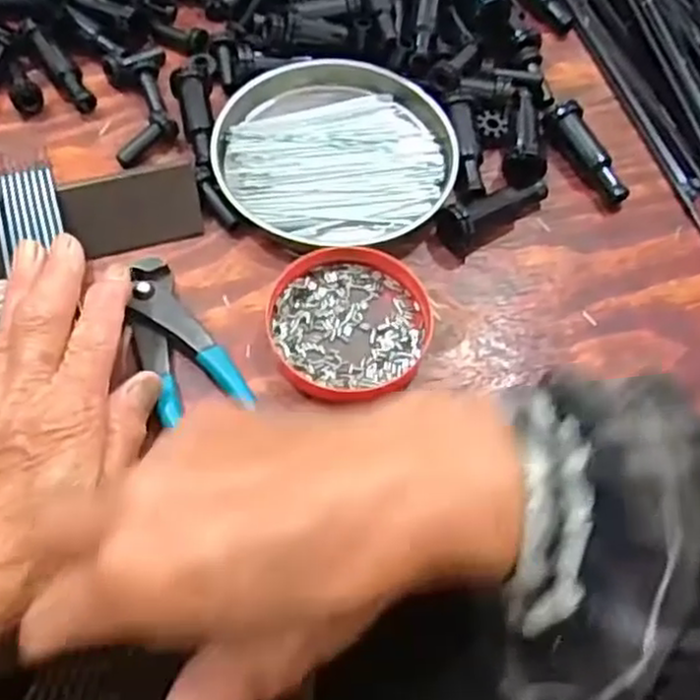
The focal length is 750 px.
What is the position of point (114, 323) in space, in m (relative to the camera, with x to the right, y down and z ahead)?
(-0.105, -0.012, 0.331)

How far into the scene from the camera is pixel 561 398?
22.1cm

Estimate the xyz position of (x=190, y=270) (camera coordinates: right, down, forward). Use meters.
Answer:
(-0.083, -0.042, 0.388)

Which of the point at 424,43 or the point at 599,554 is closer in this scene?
the point at 599,554

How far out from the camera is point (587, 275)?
0.410 metres

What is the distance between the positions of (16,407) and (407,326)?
0.605ft

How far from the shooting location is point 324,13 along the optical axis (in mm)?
454

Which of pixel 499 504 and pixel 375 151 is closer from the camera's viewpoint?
pixel 499 504

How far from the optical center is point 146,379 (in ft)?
1.096

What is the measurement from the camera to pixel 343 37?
453 mm

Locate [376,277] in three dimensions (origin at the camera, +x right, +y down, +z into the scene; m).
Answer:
(0.014, -0.038, 0.392)

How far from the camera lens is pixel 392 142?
44.1cm

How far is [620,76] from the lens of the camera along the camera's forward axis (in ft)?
1.587

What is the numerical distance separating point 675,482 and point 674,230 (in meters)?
0.274

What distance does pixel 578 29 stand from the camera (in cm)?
50.1

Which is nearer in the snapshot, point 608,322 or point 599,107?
point 608,322

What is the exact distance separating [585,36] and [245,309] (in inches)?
12.12

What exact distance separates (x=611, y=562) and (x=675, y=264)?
26.7 centimetres

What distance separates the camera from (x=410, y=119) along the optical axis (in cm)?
45.2

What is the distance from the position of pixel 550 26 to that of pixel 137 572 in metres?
0.452

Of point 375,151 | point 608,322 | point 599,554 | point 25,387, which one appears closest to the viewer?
point 599,554

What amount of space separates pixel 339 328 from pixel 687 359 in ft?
0.581

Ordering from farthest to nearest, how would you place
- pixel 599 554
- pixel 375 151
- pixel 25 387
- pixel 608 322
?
pixel 375 151, pixel 608 322, pixel 25 387, pixel 599 554
